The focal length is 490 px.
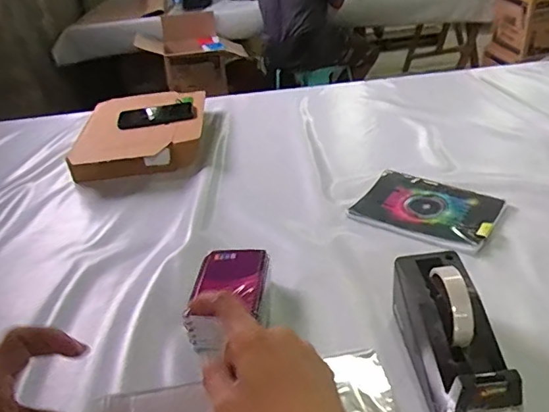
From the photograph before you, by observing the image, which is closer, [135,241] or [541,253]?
[541,253]

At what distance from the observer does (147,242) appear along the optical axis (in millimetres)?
810

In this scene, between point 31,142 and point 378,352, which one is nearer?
point 378,352

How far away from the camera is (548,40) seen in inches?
82.08

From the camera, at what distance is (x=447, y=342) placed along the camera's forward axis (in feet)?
1.662

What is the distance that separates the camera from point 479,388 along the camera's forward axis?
0.442 m

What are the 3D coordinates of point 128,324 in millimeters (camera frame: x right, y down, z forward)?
(-195, 159, 655)

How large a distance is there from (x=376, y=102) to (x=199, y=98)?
436mm

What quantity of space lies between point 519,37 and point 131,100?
5.852ft

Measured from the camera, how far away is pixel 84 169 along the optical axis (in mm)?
963

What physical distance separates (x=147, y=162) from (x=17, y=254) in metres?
0.290

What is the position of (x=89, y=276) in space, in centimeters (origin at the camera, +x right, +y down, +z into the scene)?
(-28.6, 11.0, 76.2)

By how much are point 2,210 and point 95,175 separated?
17.9 centimetres

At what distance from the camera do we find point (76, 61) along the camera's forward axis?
2142 millimetres

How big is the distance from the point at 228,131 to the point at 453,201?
528 millimetres

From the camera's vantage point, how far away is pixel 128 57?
87.87 inches

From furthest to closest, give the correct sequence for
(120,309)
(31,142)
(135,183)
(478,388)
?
(31,142) → (135,183) → (120,309) → (478,388)

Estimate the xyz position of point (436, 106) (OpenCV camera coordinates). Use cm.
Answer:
(39.0, -24.1, 118.4)

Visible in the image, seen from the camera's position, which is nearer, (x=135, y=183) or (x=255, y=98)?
(x=135, y=183)

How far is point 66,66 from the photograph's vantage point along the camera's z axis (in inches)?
84.65

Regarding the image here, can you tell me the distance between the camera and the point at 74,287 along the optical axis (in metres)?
0.742

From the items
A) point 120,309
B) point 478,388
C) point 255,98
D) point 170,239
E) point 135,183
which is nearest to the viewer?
point 478,388

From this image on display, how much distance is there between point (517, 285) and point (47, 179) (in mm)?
881
